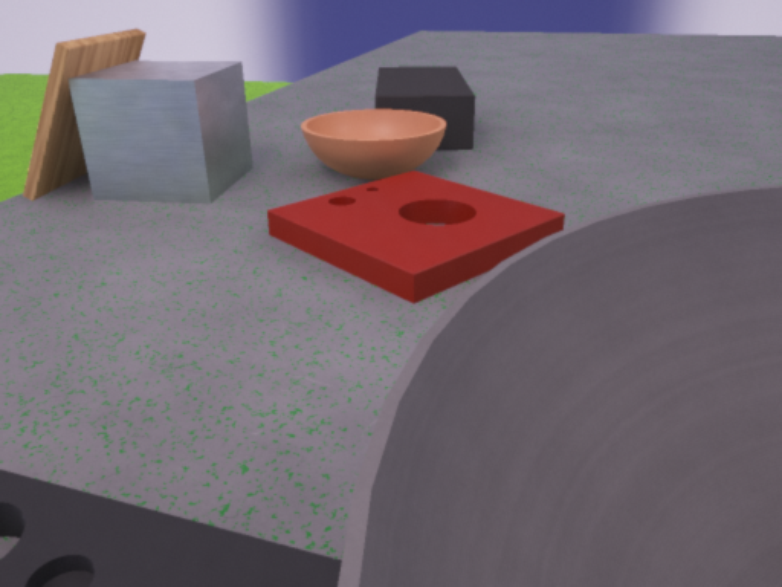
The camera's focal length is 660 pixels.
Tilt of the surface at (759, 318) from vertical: 34°
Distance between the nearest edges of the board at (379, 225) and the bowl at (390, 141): 1.1 centimetres
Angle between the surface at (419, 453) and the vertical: 18°
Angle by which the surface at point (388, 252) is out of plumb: 88°
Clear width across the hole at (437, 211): 3.5 centimetres
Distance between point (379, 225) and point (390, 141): 8.8 centimetres
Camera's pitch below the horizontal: 26°
